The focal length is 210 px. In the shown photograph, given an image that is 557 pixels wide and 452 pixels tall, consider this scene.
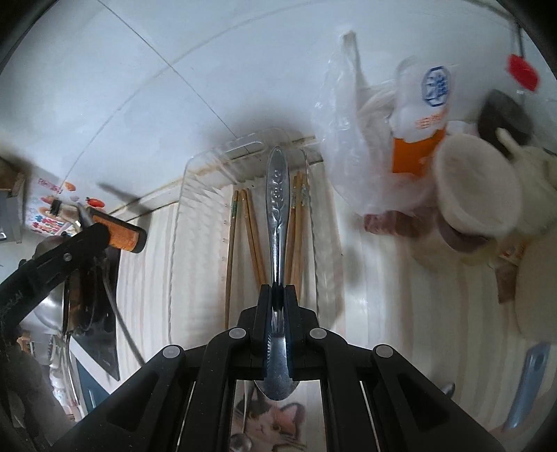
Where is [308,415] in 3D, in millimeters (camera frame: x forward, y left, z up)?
(217, -43, -246)

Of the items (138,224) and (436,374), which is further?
(138,224)

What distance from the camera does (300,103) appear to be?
0.22m

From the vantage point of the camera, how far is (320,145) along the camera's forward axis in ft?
0.64

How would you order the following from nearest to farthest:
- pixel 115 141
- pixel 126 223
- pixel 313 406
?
pixel 313 406
pixel 115 141
pixel 126 223

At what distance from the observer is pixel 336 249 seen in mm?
274

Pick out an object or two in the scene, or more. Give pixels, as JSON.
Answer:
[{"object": "blue utensil", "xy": [526, 386]}, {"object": "white cup", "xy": [477, 188]}]

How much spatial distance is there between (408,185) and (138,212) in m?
0.56

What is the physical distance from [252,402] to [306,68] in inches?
17.29

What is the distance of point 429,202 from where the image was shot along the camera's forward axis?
0.20m

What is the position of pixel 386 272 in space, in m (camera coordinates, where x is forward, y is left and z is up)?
(0.241, -0.136, -0.045)

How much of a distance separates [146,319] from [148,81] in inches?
17.04

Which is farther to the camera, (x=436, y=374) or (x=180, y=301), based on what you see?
(x=180, y=301)

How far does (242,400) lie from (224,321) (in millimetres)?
133

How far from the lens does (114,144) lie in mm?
248

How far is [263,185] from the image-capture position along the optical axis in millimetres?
347

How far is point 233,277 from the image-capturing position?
0.32 m

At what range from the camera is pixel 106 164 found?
0.950 feet
